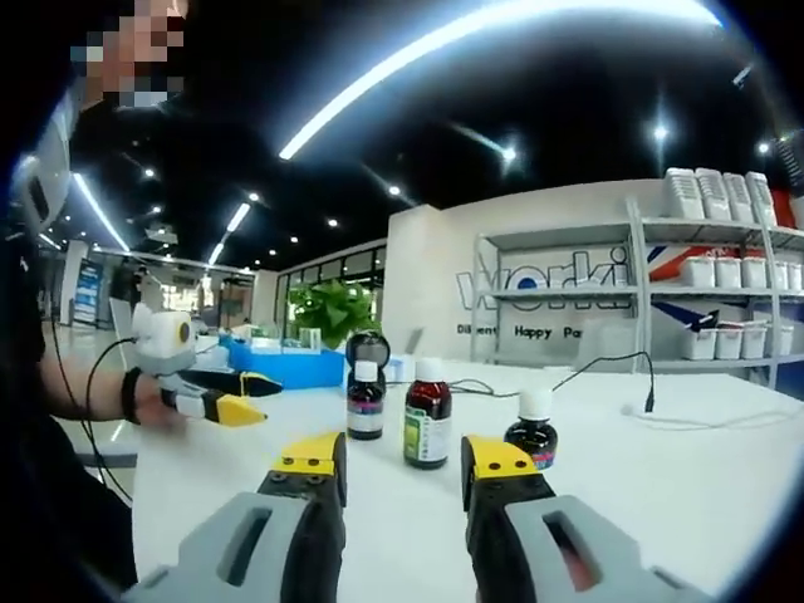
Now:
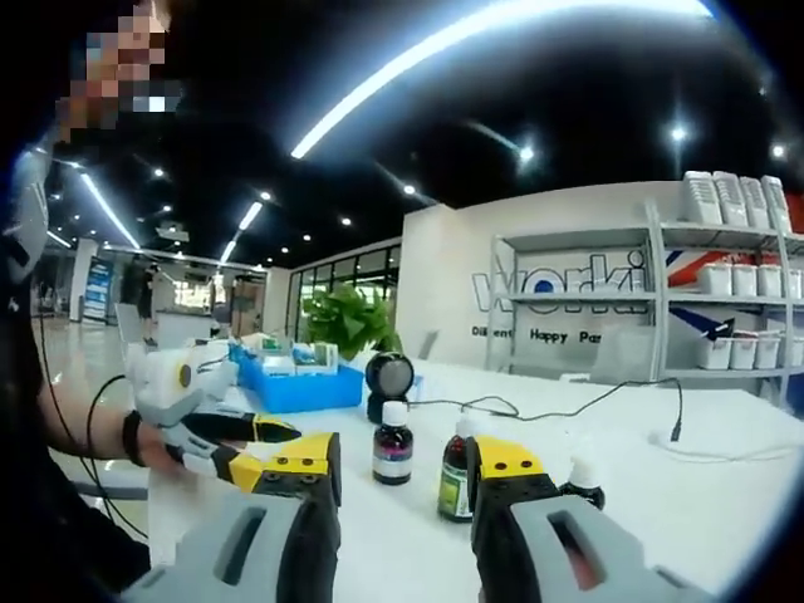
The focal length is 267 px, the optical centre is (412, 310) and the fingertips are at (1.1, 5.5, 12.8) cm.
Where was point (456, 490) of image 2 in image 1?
[417, 432]
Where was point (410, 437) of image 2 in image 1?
[380, 394]
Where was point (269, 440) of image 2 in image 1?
[254, 394]
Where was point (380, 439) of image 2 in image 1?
[352, 394]
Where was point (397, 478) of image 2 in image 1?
[370, 432]
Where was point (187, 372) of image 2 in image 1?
[186, 330]
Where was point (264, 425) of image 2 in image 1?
[250, 379]
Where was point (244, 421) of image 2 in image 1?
[232, 376]
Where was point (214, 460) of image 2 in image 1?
[203, 399]
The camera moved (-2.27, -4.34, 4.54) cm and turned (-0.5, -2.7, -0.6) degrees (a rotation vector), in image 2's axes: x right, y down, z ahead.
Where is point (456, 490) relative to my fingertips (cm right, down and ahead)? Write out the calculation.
In image 1: (417, 432)
Lens distortion: too large to triangulate
Estimated depth: about 19.6 cm
Right of the camera: about 3.9 cm
Down from the camera: about 16.1 cm
Offset = (right, down, depth) - fingertips = (3.9, 16.1, 19.6) - (1.1, 5.5, 12.8) = (2.8, 10.6, 6.8) cm
Would the fingertips close on that exact spot? no
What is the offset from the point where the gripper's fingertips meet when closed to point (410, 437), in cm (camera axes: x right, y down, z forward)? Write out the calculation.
In image 1: (380, 394)
Lens distortion: too large to triangulate
Estimated depth: about 27.7 cm
Right of the camera: about -0.2 cm
Down from the camera: about 14.5 cm
Offset = (right, down, depth) - fingertips = (-0.2, 14.5, 27.7) - (1.1, 5.5, 12.8) = (-1.3, 9.0, 14.9) cm
Would the fingertips close on that exact spot? no
